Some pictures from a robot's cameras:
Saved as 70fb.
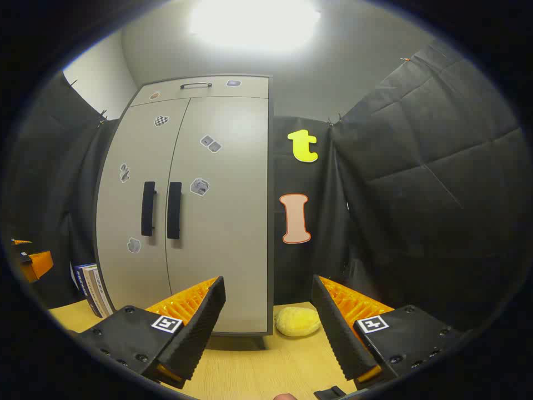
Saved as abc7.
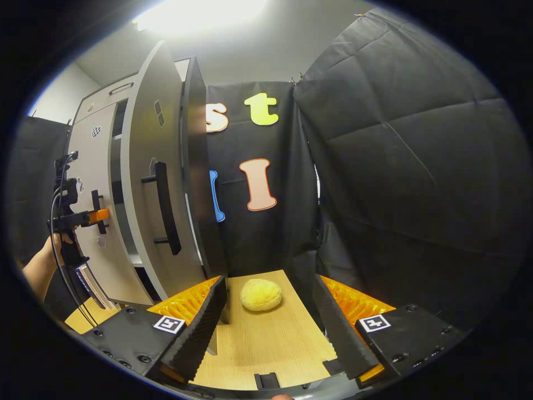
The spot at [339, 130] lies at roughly 633 mm from the camera.
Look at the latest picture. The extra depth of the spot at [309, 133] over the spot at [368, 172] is 375 mm.
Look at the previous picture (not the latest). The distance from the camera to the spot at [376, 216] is 635 mm.
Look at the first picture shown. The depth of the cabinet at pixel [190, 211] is 399 mm.
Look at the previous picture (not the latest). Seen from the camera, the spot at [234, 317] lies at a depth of 367 mm.
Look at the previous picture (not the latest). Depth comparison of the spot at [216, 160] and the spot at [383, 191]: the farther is the spot at [383, 191].
